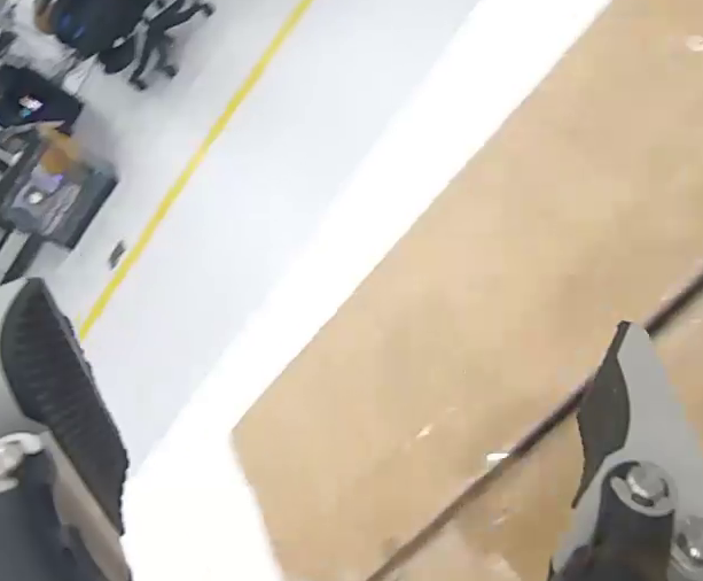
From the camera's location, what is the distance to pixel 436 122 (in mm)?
528

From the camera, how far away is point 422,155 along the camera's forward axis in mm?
525

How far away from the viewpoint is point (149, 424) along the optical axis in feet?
5.715

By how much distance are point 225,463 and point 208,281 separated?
1362 millimetres

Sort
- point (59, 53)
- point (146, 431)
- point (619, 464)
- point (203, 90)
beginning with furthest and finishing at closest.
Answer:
point (59, 53) → point (203, 90) → point (146, 431) → point (619, 464)

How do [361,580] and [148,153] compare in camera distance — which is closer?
[361,580]

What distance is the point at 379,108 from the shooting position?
1.632 meters

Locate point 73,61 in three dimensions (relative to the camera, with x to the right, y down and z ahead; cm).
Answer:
(-208.8, -172.3, 401.9)

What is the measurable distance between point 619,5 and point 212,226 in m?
1.836

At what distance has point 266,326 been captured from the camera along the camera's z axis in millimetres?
586

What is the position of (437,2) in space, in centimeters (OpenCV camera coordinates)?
(25.9, -86.3, 164.7)

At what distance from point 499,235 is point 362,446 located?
0.108m

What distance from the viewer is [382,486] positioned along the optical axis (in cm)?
22.8

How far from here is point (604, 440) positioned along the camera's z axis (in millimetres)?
102

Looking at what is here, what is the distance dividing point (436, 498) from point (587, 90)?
178 mm

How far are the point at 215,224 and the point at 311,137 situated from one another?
18.73 inches

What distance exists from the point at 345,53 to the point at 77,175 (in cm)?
155.2

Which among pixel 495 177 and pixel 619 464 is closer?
pixel 619 464

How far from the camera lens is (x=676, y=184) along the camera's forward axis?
19.0 cm

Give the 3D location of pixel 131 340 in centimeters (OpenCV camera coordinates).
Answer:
(-82.4, 18.7, 202.1)

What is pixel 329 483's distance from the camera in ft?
0.809

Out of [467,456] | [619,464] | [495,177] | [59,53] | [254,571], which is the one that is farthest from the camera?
[59,53]
